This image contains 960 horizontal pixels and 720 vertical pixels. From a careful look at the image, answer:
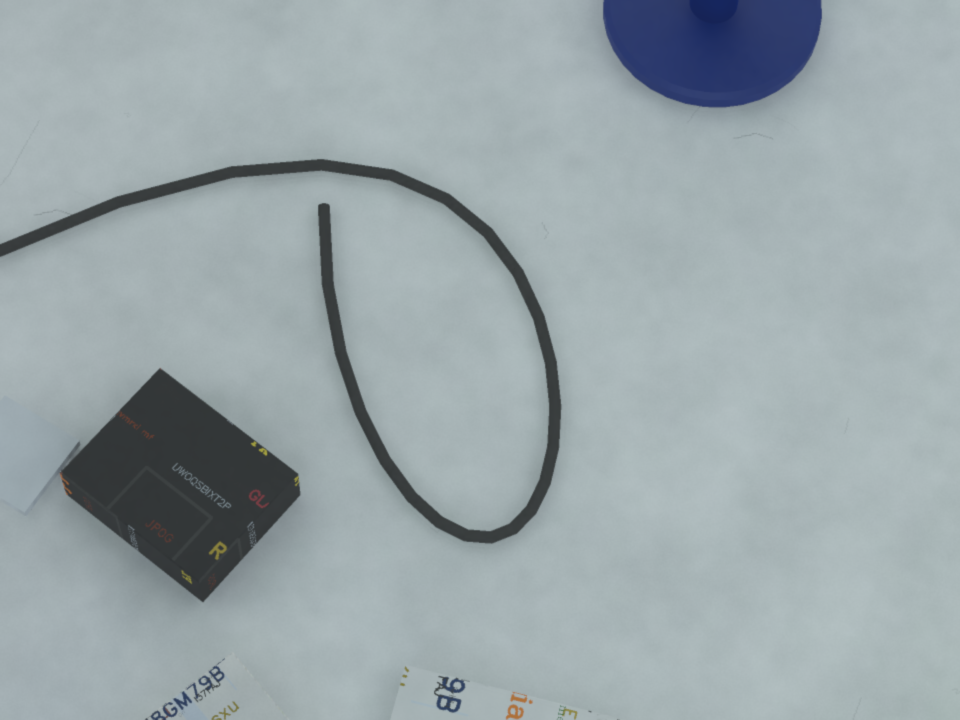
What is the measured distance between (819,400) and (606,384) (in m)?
0.112

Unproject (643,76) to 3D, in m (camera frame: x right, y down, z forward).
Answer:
(0.090, -0.156, 1.495)

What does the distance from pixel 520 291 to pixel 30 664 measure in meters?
0.323

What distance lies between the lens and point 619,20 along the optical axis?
1.506m

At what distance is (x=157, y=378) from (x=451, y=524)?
168mm

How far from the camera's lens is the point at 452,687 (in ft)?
4.391

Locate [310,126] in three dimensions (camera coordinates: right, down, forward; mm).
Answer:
(-93, -128, 1489)

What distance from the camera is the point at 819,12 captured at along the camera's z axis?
1.513 meters

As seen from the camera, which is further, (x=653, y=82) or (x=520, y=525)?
(x=653, y=82)

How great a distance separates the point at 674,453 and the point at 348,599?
0.186 metres

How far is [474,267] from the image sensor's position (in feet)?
4.771

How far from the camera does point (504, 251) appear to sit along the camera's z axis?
4.762ft

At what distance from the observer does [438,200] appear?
1.467m

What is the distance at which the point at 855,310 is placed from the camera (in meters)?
1.448

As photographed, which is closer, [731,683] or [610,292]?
[731,683]

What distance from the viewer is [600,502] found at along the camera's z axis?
139.8 centimetres

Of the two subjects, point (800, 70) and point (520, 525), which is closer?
point (520, 525)

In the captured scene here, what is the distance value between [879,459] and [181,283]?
38.0 centimetres

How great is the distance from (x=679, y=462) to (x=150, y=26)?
389mm

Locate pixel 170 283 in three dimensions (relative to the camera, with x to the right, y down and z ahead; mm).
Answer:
(-165, -41, 1446)

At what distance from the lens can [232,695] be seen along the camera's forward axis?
131.8cm
